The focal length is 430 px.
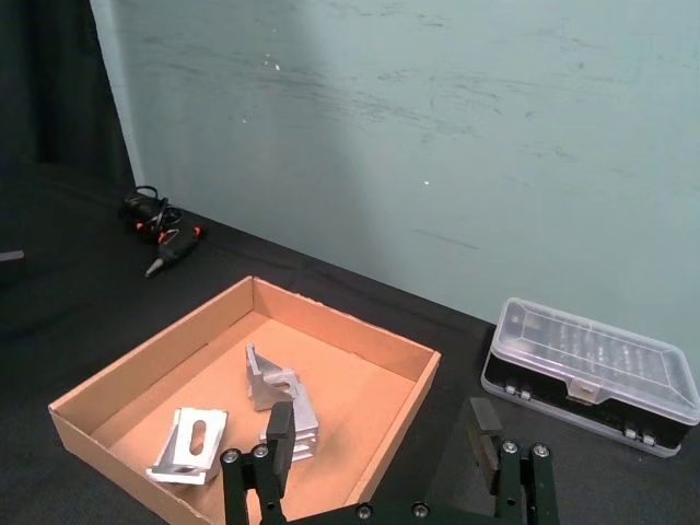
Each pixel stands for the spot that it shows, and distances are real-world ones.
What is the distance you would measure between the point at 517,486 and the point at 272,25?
2.658 ft

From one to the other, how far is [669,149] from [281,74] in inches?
24.07

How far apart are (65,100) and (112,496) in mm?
872

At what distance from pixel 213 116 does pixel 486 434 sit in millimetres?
906

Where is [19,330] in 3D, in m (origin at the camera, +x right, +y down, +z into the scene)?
(-0.296, 0.060, 0.382)

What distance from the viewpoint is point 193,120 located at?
93.8 centimetres

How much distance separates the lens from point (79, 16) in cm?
84.6

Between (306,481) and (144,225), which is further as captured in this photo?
(144,225)

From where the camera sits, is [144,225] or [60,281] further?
[144,225]

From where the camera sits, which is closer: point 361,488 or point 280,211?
point 361,488

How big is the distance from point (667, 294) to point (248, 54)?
794mm

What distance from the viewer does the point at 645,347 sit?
37.4 cm

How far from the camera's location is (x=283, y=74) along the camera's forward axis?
77.6 centimetres

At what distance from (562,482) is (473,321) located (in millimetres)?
183

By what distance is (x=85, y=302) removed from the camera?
0.43 metres

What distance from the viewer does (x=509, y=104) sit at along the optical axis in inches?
23.96

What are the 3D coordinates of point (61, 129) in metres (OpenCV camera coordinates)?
(-0.583, -0.272, 0.865)

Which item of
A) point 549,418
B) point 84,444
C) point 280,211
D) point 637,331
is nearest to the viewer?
point 84,444

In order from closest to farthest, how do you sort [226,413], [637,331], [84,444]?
[84,444] < [226,413] < [637,331]

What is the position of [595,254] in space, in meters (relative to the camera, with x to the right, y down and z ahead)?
(0.362, -0.014, 0.630)

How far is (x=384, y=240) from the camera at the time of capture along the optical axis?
809mm

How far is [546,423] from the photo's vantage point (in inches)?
13.83

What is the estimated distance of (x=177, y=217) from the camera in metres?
0.52
